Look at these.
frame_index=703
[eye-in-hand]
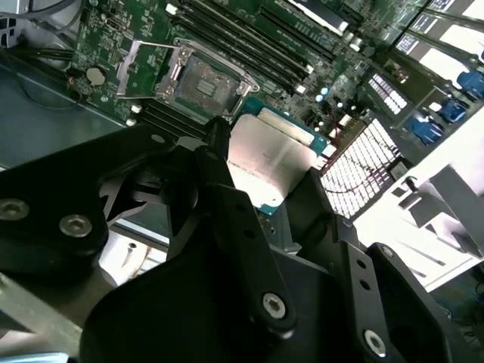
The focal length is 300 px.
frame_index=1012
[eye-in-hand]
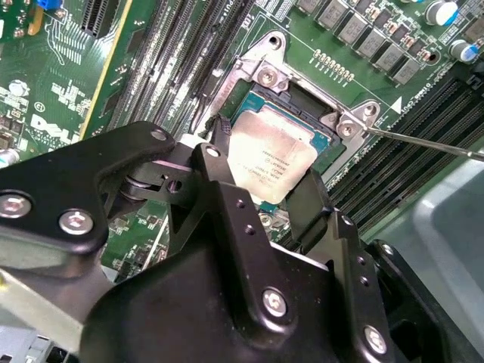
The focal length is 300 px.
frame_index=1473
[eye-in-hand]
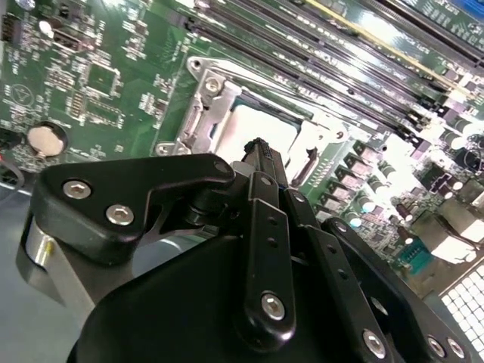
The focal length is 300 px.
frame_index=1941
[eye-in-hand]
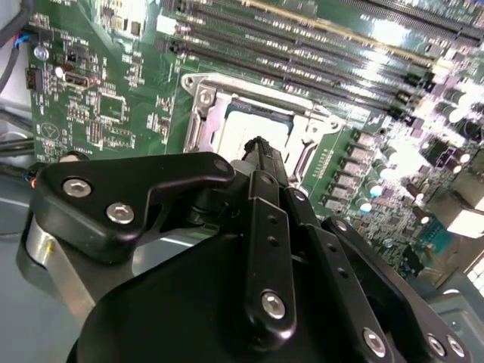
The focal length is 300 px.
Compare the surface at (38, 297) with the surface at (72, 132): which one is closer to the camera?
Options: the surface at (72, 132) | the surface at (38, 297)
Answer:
the surface at (38, 297)
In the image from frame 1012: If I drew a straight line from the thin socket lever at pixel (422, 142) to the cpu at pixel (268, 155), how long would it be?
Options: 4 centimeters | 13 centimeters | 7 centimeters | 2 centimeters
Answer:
7 centimeters
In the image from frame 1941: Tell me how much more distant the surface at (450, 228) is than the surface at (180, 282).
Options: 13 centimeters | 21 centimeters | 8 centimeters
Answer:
13 centimeters
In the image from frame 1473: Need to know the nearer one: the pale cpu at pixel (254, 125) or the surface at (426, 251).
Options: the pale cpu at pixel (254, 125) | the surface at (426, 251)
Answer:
the pale cpu at pixel (254, 125)
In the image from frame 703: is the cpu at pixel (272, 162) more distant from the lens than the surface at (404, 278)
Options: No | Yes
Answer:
Yes
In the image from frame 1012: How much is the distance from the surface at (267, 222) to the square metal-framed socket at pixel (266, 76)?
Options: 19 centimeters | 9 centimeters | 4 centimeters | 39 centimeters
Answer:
9 centimeters
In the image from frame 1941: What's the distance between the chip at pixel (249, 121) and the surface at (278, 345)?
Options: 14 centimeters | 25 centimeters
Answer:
14 centimeters
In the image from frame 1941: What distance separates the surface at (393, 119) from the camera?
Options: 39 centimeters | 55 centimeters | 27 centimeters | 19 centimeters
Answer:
19 centimeters
